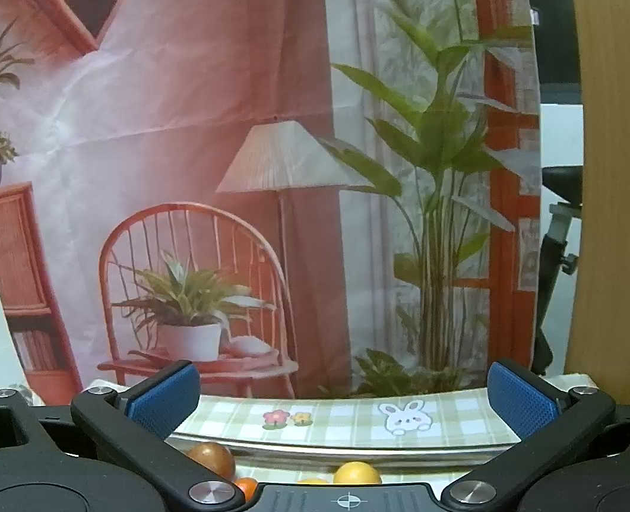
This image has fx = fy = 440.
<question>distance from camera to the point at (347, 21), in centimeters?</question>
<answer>71.1 centimeters</answer>
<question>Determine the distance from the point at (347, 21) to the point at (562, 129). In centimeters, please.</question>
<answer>82.0 centimeters</answer>
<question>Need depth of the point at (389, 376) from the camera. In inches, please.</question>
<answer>35.1 inches</answer>
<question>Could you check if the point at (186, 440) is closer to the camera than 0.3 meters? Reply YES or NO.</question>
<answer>NO</answer>
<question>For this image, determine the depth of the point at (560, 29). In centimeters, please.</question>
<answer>114.9 centimeters</answer>
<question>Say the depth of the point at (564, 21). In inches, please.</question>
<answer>44.6 inches</answer>
